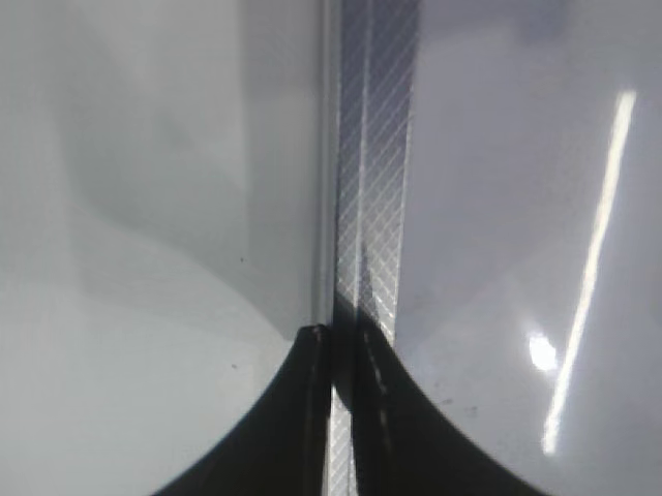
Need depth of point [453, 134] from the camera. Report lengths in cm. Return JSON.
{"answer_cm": 11.3}
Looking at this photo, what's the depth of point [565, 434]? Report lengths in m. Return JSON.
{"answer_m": 0.156}
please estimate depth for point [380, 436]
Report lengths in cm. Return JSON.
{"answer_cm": 7.5}
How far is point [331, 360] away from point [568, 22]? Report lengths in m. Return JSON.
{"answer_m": 0.092}
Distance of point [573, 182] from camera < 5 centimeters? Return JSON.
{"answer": false}
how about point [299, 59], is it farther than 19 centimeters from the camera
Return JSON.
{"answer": false}
